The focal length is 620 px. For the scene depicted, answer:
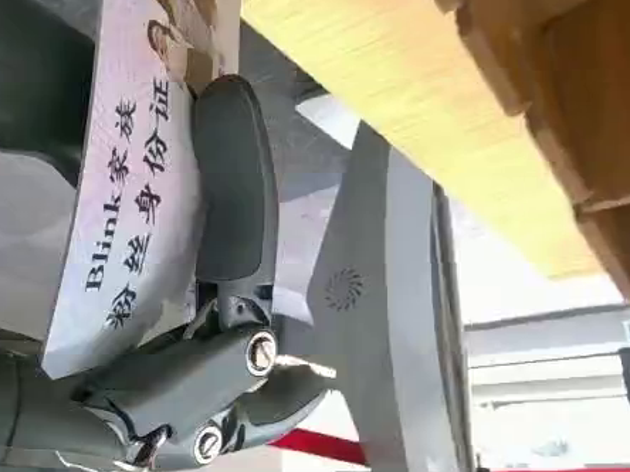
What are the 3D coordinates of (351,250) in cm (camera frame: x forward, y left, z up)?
(138.6, -7.3, -3.1)

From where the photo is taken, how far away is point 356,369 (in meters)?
1.28

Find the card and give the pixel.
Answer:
[148, 146]

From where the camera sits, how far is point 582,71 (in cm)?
14.7

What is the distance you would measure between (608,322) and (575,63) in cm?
374.4

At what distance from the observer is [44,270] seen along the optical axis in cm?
290.0

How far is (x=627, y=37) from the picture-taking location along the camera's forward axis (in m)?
0.14

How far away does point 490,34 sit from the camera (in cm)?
11.8

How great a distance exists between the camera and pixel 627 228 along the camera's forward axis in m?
0.15

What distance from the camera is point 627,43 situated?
0.469 feet

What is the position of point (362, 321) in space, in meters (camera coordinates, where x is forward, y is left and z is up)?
(1.305, -0.092, -0.175)

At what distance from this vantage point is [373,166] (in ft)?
4.70
